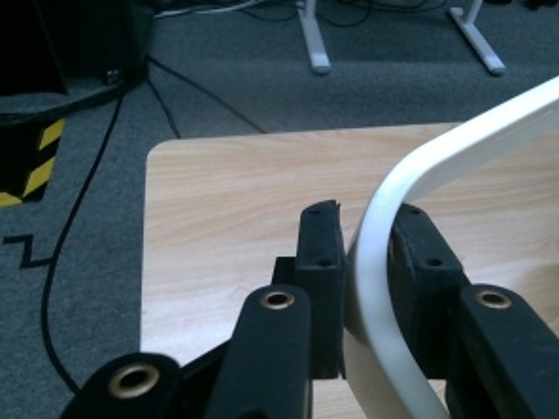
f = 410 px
Prompt: How far into the scene is pixel x=51, y=265, counting from the camera? Use centimetres. Return JSON.
Response: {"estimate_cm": 102}

Prompt: Need depth of pixel x=195, y=134 from the camera. Use centimetres. Return JSON.
Response: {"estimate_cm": 131}

Prompt: Between pixel x=408, y=40 and pixel x=136, y=238, how far is it? Use centimetres. Return JSON.
Response: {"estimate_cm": 138}

Prompt: Checking: how far is pixel x=136, y=238 from my camera right now? Use centimetres. Return JSON.
Response: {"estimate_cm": 107}

Prompt: What is the depth value of pixel x=304, y=165? Use centimetres. Return JSON.
Response: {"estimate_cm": 42}

Prompt: Tell me the distance from the viewpoint to pixel x=271, y=76. Use centimetres. Return JSON.
Response: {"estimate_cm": 151}

Prompt: Could you estimate how far pixel x=367, y=144 is from the camera? Use centimetres. Return JSON.
Response: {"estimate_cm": 44}

